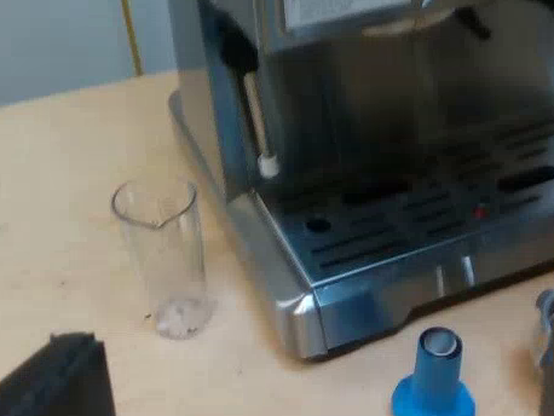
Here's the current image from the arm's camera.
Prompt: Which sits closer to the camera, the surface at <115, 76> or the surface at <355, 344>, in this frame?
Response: The surface at <355, 344>.

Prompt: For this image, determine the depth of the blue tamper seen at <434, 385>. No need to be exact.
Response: 42 centimetres, roughly.

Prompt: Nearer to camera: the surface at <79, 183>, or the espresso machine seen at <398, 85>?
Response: Should be the espresso machine seen at <398, 85>.

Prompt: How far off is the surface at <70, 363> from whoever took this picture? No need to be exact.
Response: The surface at <70, 363> sits about 10 centimetres away.

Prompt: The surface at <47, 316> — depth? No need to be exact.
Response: Roughly 54 centimetres from the viewpoint.

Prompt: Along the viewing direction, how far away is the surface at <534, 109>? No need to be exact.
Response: Roughly 61 centimetres from the viewpoint.

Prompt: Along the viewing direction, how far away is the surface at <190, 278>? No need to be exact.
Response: It's roughly 49 centimetres from the lens.

